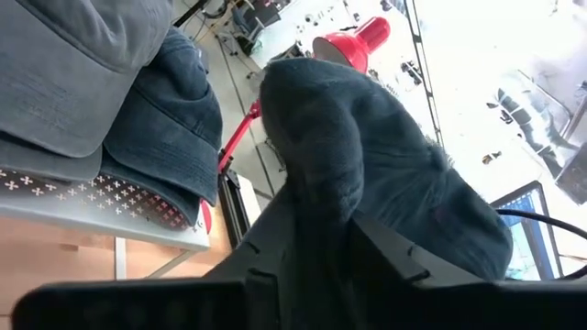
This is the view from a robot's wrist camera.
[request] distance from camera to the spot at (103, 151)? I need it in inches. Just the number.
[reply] 10.8
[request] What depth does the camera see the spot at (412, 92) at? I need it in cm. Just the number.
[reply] 413.2
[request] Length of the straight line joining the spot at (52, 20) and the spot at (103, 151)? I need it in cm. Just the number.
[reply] 11.6
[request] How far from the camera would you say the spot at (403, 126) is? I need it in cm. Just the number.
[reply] 13.2
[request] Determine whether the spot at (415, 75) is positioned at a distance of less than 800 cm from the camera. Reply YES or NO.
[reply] YES.
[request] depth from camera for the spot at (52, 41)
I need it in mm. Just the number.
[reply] 198
